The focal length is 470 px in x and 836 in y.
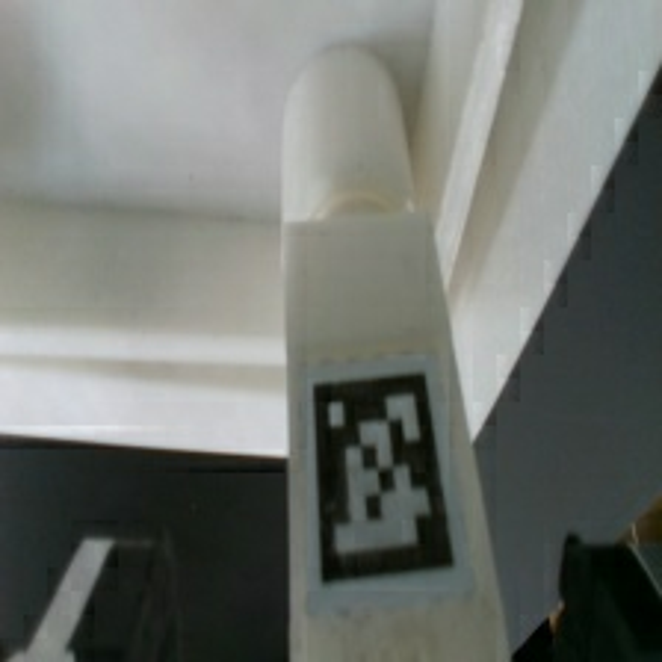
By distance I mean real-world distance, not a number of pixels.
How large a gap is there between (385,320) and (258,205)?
0.067 metres

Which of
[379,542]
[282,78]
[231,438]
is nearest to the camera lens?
[379,542]

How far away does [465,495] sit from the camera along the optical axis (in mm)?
75

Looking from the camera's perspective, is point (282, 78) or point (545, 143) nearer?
point (545, 143)

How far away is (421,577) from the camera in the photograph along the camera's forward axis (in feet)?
0.229

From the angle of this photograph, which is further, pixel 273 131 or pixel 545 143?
pixel 273 131

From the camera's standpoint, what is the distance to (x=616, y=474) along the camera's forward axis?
0.782 ft

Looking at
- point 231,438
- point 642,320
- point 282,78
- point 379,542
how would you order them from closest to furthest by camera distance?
point 379,542 < point 282,78 < point 231,438 < point 642,320

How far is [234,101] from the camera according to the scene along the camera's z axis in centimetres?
12.4

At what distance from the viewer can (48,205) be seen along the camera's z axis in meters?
0.133

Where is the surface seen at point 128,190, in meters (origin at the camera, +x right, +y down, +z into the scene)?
(-0.059, -0.022, 0.134)

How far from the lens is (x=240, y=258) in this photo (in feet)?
0.454

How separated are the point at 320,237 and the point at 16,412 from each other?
0.099 metres

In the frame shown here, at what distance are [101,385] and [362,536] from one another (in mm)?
91

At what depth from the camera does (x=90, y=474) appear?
207 millimetres

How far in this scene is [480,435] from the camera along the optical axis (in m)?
0.212

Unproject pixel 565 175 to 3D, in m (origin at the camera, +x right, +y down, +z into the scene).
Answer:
(0.051, -0.019, 0.104)

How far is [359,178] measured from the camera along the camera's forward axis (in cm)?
10.3

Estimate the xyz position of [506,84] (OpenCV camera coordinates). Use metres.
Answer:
(0.037, -0.030, 0.102)

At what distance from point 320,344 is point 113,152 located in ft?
0.259

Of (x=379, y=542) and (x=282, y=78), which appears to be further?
(x=282, y=78)

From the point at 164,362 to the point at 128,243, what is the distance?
2.2 cm
